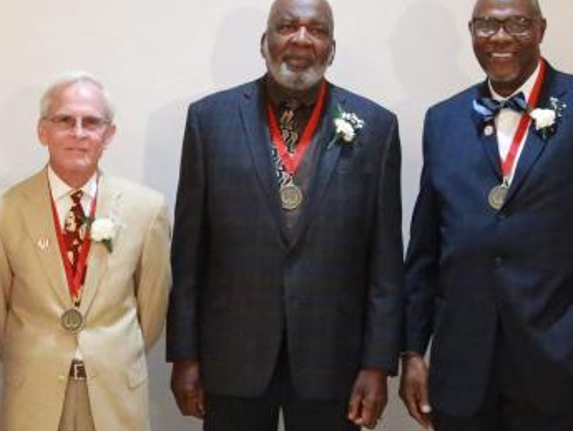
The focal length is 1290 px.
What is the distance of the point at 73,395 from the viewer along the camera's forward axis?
3438 mm

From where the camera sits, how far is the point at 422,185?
3825 mm

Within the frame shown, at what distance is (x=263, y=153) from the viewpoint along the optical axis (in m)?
3.63

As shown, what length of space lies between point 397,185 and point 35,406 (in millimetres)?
1173

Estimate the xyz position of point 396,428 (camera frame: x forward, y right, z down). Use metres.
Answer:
(4.46, 0.38, 0.73)

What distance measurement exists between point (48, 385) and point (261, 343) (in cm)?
59

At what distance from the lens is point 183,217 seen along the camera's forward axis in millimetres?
3642

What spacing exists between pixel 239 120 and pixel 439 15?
41.1 inches

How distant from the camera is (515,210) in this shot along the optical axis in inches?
141

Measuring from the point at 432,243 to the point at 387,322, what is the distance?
0.33m

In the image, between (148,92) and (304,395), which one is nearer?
(304,395)

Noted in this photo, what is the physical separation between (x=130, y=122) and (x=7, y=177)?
443 mm

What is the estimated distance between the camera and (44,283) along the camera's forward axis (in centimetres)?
345

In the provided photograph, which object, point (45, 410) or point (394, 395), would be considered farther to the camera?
point (394, 395)

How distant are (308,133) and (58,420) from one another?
3.48 ft

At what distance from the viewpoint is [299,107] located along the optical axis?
3.72m

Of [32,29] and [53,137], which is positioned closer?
[53,137]

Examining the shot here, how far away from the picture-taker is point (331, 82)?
409 cm

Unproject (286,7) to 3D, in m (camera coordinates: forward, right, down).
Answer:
(3.63, 0.00, -0.57)

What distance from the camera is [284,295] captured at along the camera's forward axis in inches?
140

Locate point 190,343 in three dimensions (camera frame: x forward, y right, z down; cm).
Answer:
(360, -27, 36)
